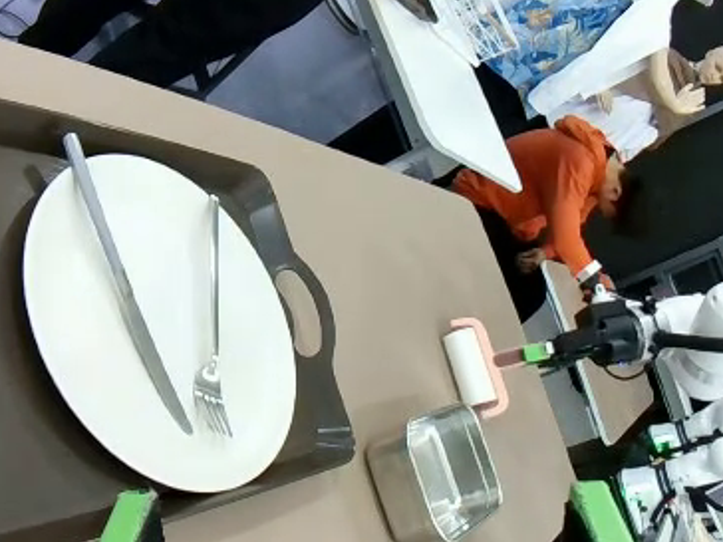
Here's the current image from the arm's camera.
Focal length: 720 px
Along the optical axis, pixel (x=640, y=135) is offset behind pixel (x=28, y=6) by 138.3 centimeters.
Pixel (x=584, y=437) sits 226.3 centimeters from the camera.
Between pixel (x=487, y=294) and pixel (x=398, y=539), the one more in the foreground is pixel (x=398, y=539).
